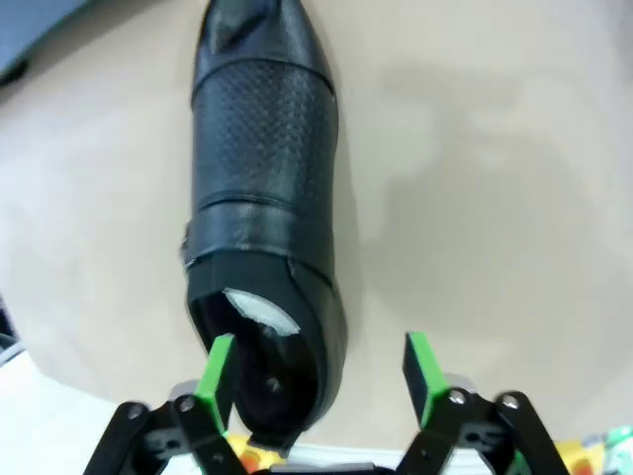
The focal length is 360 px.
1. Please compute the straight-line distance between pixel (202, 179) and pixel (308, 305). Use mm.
Best guess: 78 mm.
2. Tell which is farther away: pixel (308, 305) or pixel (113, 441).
Pixel (308, 305) is further away.
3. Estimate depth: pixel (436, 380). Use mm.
Estimated at 104 mm.
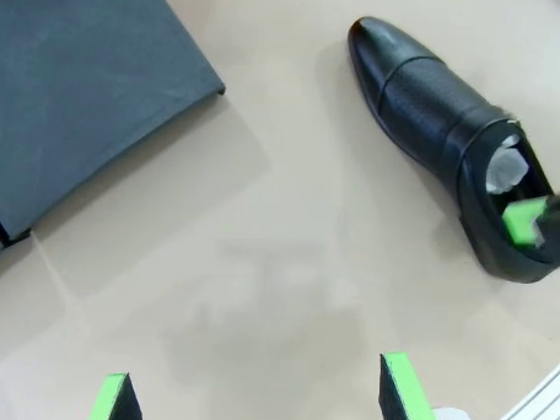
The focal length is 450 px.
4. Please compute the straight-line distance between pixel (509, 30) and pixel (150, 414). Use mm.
Best guess: 536 mm.
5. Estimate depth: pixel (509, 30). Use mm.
Estimated at 422 mm.
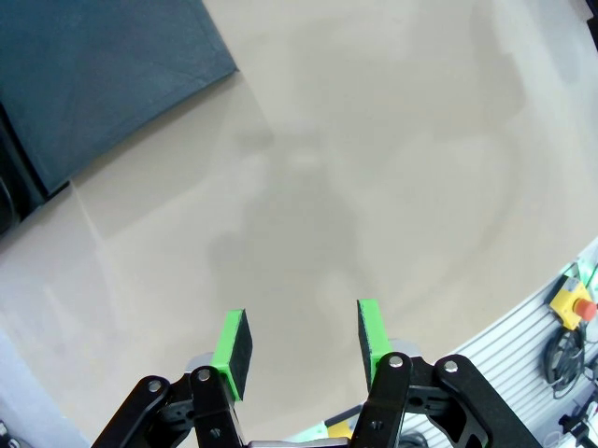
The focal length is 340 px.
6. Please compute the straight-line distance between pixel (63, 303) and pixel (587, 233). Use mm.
Best guess: 726 mm.
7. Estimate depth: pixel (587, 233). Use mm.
Estimated at 375 mm.
